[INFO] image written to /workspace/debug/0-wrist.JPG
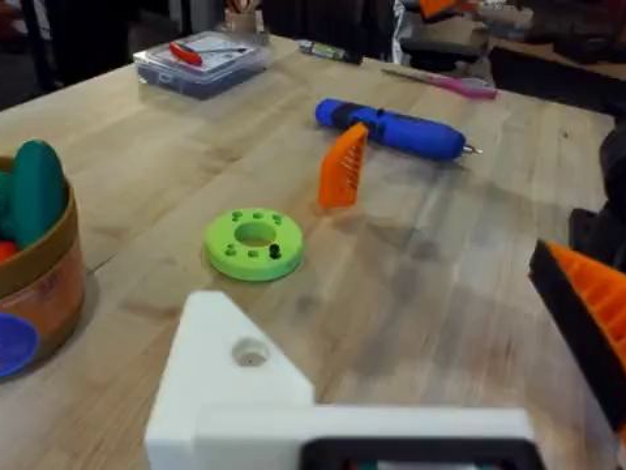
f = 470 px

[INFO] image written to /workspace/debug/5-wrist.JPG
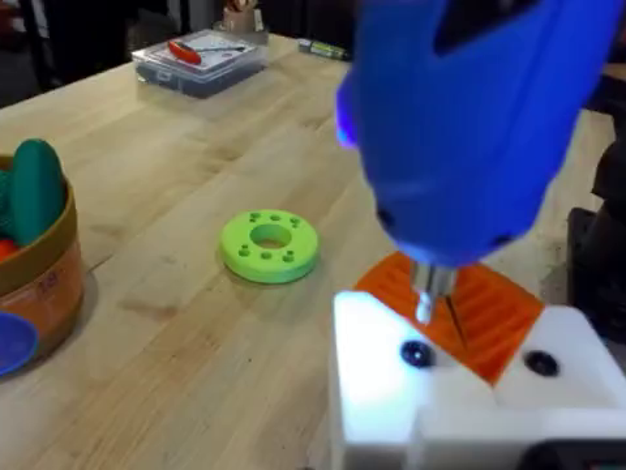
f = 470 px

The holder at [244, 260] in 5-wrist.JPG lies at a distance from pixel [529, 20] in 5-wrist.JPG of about 35.6 cm.
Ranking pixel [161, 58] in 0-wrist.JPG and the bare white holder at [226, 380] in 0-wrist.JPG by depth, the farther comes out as pixel [161, 58] in 0-wrist.JPG.
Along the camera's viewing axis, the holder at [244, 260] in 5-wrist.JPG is 40.5 cm out.
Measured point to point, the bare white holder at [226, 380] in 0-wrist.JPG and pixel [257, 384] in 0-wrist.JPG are 0.7 cm apart.
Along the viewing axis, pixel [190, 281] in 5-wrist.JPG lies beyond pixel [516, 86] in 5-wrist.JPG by 33.6 cm.
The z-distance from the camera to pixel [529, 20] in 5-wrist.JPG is 6.4 cm.
